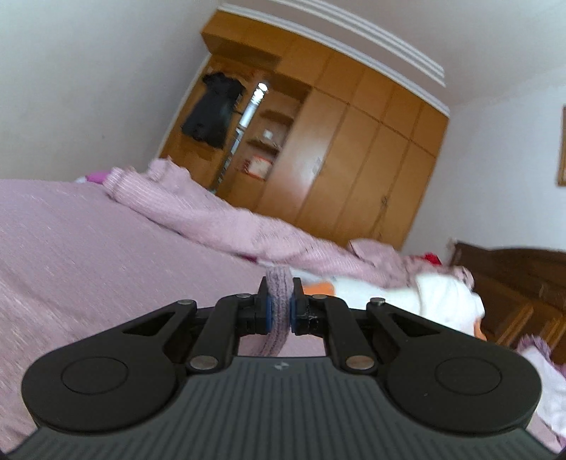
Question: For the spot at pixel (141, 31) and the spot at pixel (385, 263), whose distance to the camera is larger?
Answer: the spot at pixel (141, 31)

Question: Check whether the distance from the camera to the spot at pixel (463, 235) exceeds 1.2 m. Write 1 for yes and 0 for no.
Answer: 1

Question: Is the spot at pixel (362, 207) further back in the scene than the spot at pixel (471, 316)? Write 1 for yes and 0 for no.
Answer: 1

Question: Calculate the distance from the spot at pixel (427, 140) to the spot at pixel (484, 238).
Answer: around 1.55 m

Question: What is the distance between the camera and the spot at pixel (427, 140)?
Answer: around 2.70 m

